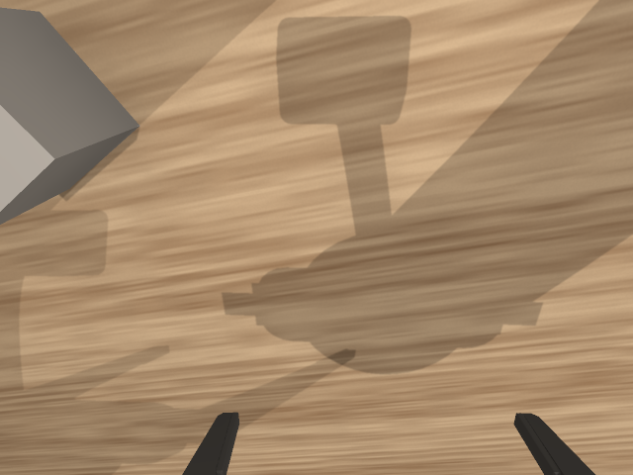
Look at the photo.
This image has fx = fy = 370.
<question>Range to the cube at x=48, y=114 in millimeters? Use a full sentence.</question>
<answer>Measured from the camera, the cube at x=48, y=114 is 104 mm away.</answer>
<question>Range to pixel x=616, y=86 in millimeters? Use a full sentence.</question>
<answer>Measured from the camera, pixel x=616, y=86 is 120 mm away.</answer>
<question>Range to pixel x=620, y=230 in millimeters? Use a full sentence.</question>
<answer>Measured from the camera, pixel x=620, y=230 is 142 mm away.</answer>
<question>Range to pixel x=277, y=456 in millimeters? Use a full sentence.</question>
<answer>Measured from the camera, pixel x=277, y=456 is 230 mm away.</answer>
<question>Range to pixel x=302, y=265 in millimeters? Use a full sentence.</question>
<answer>Measured from the camera, pixel x=302, y=265 is 162 mm away.</answer>
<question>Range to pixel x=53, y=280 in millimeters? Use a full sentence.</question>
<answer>Measured from the camera, pixel x=53, y=280 is 177 mm away.</answer>
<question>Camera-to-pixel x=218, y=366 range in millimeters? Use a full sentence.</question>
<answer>The picture puts pixel x=218, y=366 at a depth of 196 mm.</answer>
